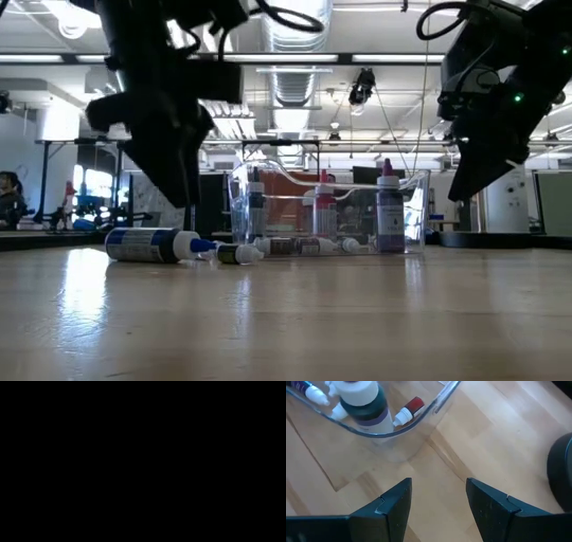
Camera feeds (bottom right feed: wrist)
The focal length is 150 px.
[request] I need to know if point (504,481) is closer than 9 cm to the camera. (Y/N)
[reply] N.
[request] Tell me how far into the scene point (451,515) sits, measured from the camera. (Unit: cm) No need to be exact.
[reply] 17 cm from the camera.
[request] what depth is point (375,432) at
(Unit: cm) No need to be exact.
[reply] Roughly 14 cm.
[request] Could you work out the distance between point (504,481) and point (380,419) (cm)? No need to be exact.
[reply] Around 17 cm.
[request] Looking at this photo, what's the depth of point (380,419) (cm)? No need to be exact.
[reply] It's roughly 12 cm from the lens.
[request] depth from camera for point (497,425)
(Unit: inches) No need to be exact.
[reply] Its depth is about 8 in.
